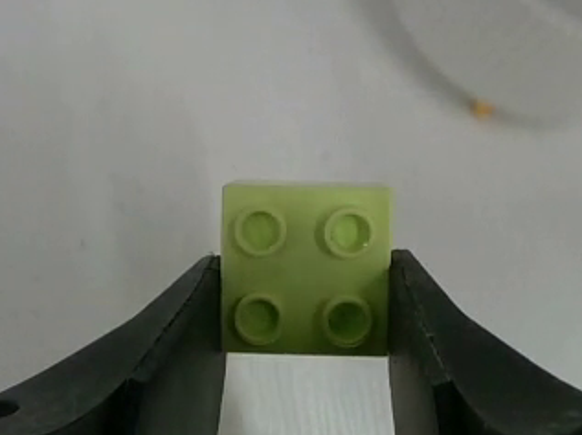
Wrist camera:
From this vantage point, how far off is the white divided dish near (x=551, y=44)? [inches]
9.8in

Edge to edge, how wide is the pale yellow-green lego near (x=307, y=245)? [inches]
1.2in

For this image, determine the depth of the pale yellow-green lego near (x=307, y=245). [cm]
13.3cm

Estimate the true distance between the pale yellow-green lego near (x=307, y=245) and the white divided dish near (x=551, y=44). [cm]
15.3cm

